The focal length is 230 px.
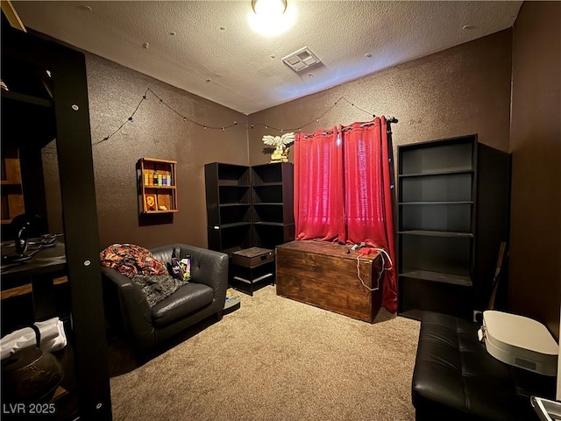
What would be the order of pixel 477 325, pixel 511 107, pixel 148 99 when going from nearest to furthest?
pixel 477 325 → pixel 511 107 → pixel 148 99

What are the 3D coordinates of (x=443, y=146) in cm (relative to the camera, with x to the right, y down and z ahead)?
(166, -65, 235)

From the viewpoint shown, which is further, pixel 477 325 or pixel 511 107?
pixel 511 107

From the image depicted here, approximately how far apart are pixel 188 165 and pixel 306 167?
1594 mm

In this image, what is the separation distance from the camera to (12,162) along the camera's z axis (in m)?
1.10

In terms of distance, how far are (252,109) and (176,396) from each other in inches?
142

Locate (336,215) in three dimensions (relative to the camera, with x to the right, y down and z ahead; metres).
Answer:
(0.72, 0.06, 2.97)

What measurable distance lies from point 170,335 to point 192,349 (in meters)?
0.23

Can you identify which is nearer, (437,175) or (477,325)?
(477,325)

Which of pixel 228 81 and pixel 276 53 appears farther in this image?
pixel 228 81

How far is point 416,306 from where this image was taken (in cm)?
253

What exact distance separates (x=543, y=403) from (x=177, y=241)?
316cm

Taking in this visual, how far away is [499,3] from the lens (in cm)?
176

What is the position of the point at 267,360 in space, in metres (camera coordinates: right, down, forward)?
(-0.10, 1.19, 1.84)

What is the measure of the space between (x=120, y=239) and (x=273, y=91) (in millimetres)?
2621

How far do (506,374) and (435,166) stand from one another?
6.04 feet

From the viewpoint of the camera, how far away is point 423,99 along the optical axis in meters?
2.46

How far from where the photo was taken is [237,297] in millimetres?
2775

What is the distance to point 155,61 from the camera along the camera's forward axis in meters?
2.41

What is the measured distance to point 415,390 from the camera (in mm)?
1090

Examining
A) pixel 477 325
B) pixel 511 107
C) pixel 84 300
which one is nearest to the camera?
pixel 84 300

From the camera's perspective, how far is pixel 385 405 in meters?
1.43

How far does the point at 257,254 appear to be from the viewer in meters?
3.07
